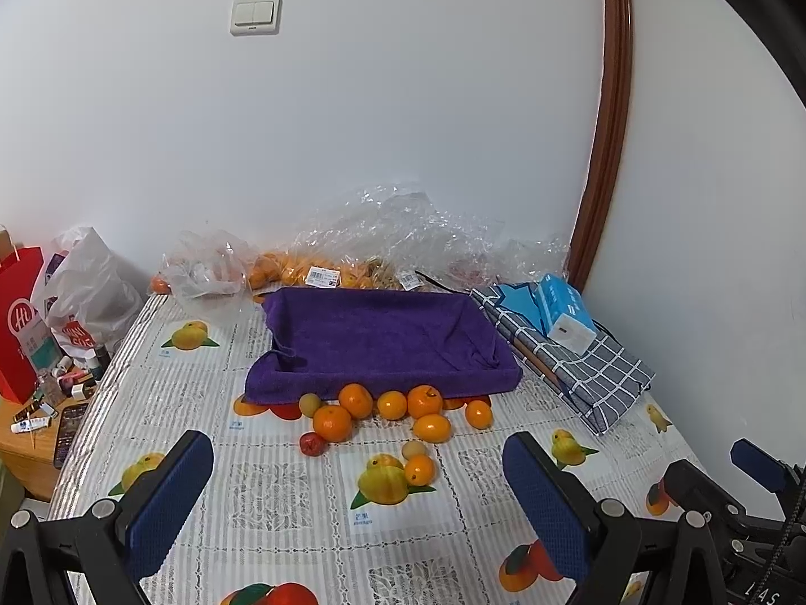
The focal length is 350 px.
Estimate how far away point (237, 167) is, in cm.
57.5
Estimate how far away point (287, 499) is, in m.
0.296
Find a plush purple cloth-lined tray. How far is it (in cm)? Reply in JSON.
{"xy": [378, 338], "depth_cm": 51.6}
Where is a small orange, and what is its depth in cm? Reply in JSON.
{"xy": [425, 400], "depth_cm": 38.4}
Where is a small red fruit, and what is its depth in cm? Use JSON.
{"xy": [312, 443], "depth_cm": 33.8}
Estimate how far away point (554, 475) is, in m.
0.079
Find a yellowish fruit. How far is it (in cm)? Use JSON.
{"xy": [384, 484], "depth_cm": 32.2}
